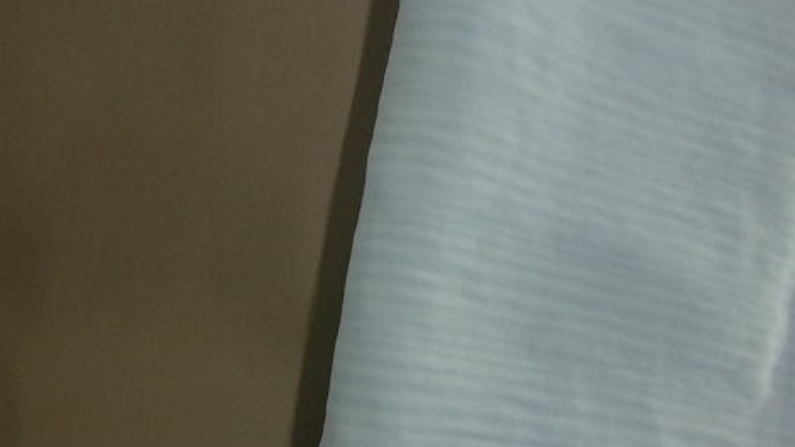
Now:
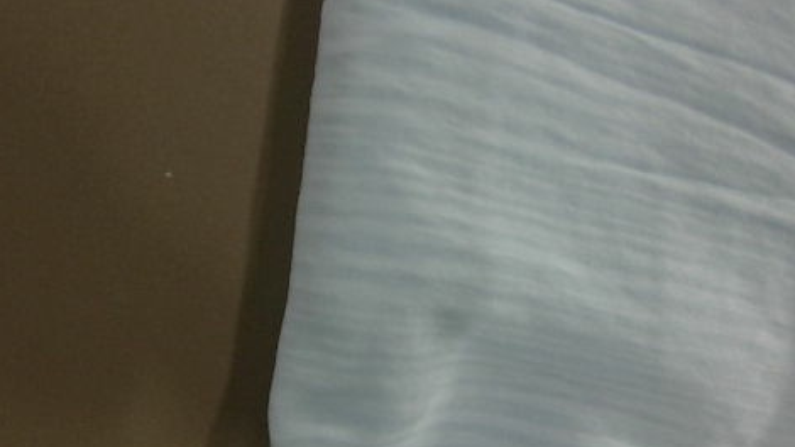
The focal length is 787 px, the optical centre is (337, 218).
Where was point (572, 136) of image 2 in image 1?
out of view
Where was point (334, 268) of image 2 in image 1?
out of view
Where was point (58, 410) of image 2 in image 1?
out of view
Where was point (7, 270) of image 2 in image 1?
out of view
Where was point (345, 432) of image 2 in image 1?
out of view
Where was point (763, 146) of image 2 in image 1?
out of view
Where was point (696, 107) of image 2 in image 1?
out of view
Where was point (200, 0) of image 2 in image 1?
out of view
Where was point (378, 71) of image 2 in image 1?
out of view
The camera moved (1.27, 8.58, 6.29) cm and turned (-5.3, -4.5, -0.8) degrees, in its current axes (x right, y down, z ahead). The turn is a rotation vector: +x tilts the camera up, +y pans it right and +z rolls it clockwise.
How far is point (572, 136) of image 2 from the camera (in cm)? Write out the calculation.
In image 1: out of view, so can't triangulate
Depth by eye ≈ 16.3 cm
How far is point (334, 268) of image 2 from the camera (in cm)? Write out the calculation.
In image 1: out of view, so can't triangulate
Depth by eye ≈ 15.3 cm
